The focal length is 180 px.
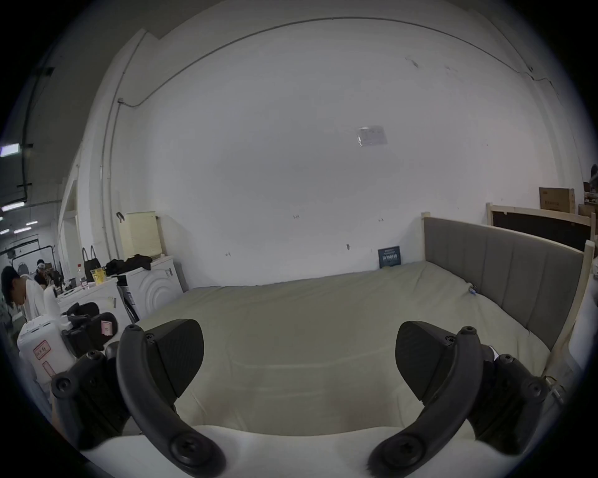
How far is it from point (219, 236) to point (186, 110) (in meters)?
1.427

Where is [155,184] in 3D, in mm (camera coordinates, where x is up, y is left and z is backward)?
(607, 1570, -1461)

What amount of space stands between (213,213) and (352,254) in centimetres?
118.5

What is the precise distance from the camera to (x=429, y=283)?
28.80 inches

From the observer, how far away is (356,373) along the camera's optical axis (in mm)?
408

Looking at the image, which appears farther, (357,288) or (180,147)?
(180,147)

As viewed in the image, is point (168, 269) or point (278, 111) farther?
point (168, 269)

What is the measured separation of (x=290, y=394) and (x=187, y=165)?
1823 mm

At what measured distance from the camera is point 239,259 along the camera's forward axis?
141.6 centimetres

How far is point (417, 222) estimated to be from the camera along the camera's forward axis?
1.143 metres

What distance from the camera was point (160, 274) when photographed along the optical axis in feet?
3.998

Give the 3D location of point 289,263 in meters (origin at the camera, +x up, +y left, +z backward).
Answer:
(-0.183, 0.076, -1.350)

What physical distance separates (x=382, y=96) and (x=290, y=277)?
1662mm

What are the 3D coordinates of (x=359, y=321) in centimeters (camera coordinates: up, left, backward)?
(-33.8, -25.1, -65.5)

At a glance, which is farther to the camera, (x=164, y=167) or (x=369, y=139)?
(x=164, y=167)

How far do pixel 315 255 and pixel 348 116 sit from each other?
3.622ft

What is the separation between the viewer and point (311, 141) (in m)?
1.172

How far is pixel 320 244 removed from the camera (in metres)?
1.290

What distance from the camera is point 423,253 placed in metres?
1.168

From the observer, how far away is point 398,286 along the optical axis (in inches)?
32.67

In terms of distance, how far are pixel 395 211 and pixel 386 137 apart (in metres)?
0.570

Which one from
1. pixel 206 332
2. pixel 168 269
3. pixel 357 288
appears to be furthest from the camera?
pixel 168 269

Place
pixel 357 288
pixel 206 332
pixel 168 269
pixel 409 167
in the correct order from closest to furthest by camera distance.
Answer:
pixel 206 332
pixel 357 288
pixel 409 167
pixel 168 269
